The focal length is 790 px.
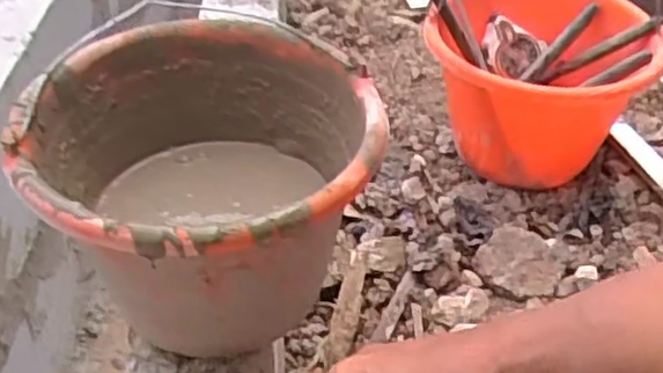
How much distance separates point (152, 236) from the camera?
1.387ft

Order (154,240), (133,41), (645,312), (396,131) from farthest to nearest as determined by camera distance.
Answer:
1. (396,131)
2. (133,41)
3. (154,240)
4. (645,312)

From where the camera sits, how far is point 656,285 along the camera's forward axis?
0.326 m

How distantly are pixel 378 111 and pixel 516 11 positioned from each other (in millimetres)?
424

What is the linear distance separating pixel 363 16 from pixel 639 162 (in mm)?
424

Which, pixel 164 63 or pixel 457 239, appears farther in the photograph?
pixel 457 239

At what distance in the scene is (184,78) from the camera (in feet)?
1.992

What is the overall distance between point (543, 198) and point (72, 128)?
1.646 ft

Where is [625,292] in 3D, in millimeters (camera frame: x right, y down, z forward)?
(127, 46, 336)

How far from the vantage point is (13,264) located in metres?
0.832

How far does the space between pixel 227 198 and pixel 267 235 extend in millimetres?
168

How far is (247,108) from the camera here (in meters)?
0.616

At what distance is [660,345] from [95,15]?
36.77 inches

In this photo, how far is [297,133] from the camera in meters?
0.603

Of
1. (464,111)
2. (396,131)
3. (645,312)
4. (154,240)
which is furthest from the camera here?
(396,131)

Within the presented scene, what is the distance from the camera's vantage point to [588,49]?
0.844m

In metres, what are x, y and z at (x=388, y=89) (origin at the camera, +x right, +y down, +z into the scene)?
(0.070, -0.119, 0.968)

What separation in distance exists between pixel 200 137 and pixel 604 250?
0.434 metres

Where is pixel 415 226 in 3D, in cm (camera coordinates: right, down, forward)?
(8.9, 4.2, 82.9)

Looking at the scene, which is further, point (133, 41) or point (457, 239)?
point (457, 239)

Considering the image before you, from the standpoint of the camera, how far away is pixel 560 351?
34.0cm

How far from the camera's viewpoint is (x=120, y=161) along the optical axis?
0.597 metres

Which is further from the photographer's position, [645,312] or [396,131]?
[396,131]
